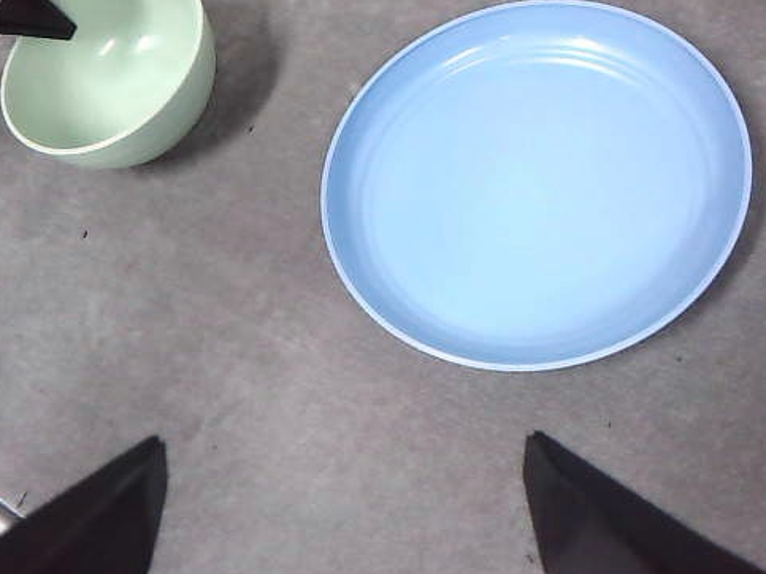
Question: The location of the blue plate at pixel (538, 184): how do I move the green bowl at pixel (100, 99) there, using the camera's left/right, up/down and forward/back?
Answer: Right by 10.2 in, then down by 2.8 in, then back by 4.2 in

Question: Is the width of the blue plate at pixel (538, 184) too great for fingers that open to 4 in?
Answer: Yes

